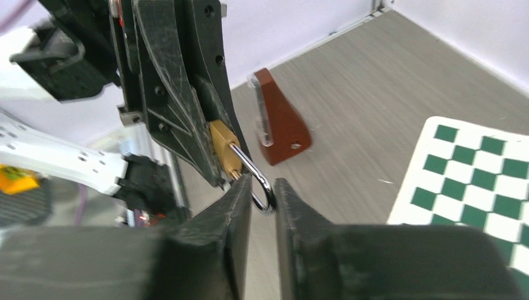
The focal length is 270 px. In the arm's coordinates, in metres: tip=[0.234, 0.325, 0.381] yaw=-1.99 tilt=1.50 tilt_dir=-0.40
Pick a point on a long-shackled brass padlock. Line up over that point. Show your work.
Long-shackled brass padlock: at (232, 156)
Going straight down, the gripper lands at: (320, 287)
Gap right in the image ≈ -0.019 m
Gap up in the image ≈ 0.020 m
Image right, in the arm's axes = (cos(yaw), sin(yaw)) = (cos(-1.99), sin(-1.99)) = (-0.407, -0.913)
Image up, in the arm's axes = (-sin(yaw), cos(yaw)) = (0.913, -0.407)
Move = gap right × image right + gap up × image up = -0.019 × (-0.407, -0.913) + 0.020 × (0.913, -0.407) = (0.026, 0.009) m
Target = tip + move = (0.234, 0.325) + (0.026, 0.009) = (0.260, 0.334) m
Distance to move = √(0.026² + 0.009²) = 0.028 m
Lined up already (within 0.02 m)? 0.028 ≥ 0.02, so no
